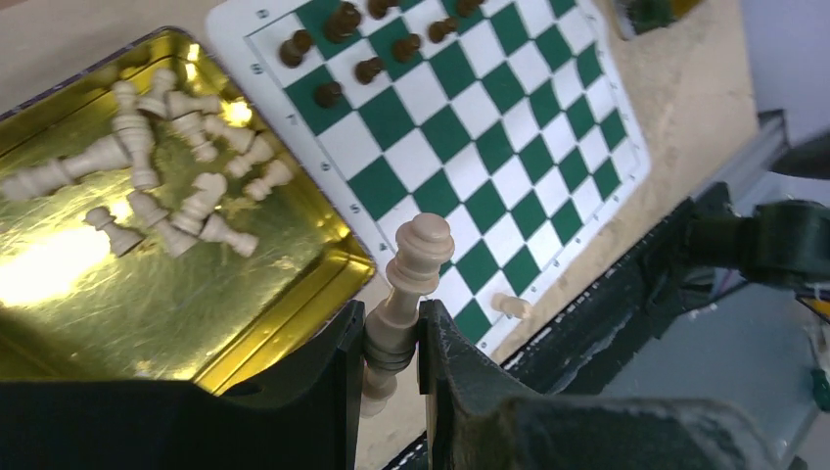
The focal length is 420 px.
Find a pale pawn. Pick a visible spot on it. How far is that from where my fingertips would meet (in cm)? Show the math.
Where the fingertips would meet: at (399, 310), depth ≈ 14.8 cm
Pale pawn: at (125, 237), depth ≈ 22.5 cm
Forward = object depth - fingertip depth = 22.5 - 14.8 = 7.7 cm
Right of the fingertips ≈ -15.2 cm
Down from the fingertips ≈ -2.6 cm
Distance = sqrt(forward^2 + right^2 + down^2) = sqrt(7.7^2 + (-15.2)^2 + (-2.6)^2) = 17.2 cm
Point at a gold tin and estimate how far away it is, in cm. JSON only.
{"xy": [197, 317], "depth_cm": 25.8}
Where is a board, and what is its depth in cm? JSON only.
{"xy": [488, 136], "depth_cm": 36.2}
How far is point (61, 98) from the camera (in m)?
0.190
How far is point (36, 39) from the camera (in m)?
0.214
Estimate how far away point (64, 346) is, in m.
0.226
